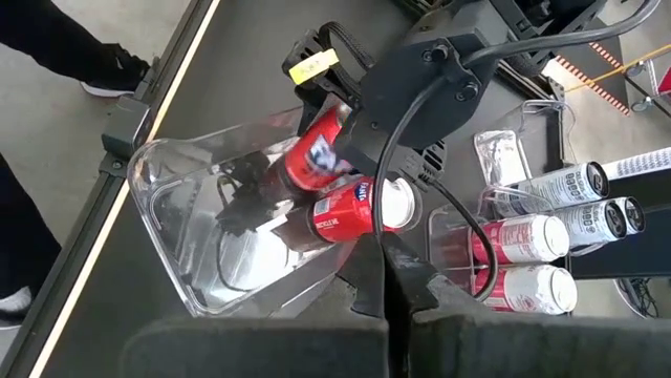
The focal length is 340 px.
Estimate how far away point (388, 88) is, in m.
0.197
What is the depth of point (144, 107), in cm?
30.6
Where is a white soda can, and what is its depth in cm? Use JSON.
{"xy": [574, 185], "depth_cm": 48.5}
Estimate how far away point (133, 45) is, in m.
1.195
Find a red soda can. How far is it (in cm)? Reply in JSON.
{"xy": [308, 168], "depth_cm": 35.7}
